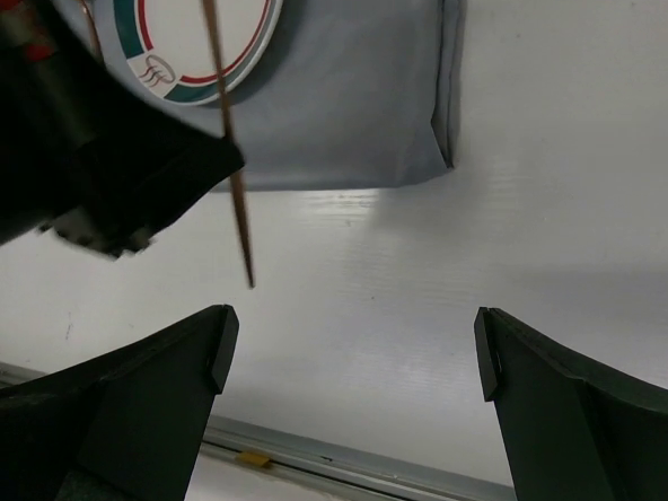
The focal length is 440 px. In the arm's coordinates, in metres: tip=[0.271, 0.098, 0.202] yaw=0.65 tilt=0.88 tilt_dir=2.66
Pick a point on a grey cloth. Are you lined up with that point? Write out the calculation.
Grey cloth: pixel (344, 105)
Where the gripper would land if lowered straight down: (485, 262)
Offset right in the image ~ -0.110 m
Offset up in the image ~ 0.119 m
Image right, in the arm's axes = (cos(yaw), sin(yaw)) = (cos(0.65), sin(0.65)) = (0.796, 0.605)
Image up, in the arm's axes = (-sin(yaw), cos(yaw)) = (-0.605, 0.796)
Move = offset right * image right + offset up * image up = -0.110 * (0.796, 0.605) + 0.119 * (-0.605, 0.796) = (-0.160, 0.028) m
Goal = tip + move = (0.271, 0.098) + (-0.160, 0.028) = (0.111, 0.126) m
Distance to move = sqrt((-0.160)**2 + 0.028**2) = 0.162 m
Lined up (within 0.02 m)? 0.162 >= 0.02, so no
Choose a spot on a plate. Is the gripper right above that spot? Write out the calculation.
Plate: pixel (161, 25)
Where the gripper would land if lowered straight down: (485, 262)
Offset right in the image ~ -0.301 m
Offset up in the image ~ 0.211 m
Image right, in the arm's axes = (cos(yaw), sin(yaw)) = (cos(0.65), sin(0.65)) = (0.796, 0.605)
Image up, in the arm's axes = (-sin(yaw), cos(yaw)) = (-0.605, 0.796)
Move = offset right * image right + offset up * image up = -0.301 * (0.796, 0.605) + 0.211 * (-0.605, 0.796) = (-0.367, -0.014) m
Goal = tip + move = (0.271, 0.098) + (-0.367, -0.014) = (-0.096, 0.084) m
Distance to move = sqrt((-0.367)**2 + (-0.014)**2) = 0.367 m
Lined up (within 0.02 m)? 0.367 >= 0.02, so no
